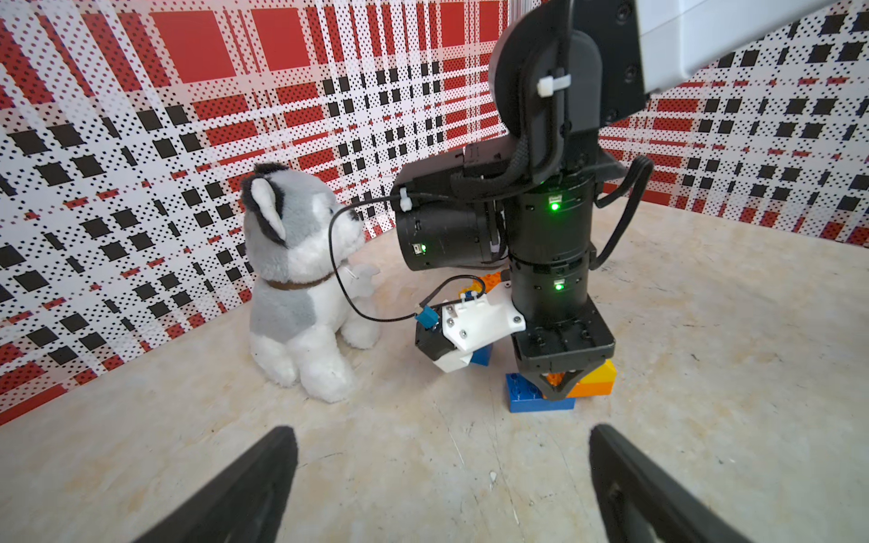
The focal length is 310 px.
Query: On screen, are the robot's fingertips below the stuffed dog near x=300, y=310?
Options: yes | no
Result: yes
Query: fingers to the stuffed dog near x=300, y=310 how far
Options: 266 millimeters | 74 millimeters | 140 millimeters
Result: 266 millimeters
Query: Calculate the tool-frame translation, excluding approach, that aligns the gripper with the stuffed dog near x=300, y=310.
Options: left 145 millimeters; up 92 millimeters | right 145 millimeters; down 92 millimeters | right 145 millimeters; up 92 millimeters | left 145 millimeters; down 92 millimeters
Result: left 145 millimeters; down 92 millimeters
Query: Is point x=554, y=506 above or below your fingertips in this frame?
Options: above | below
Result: below
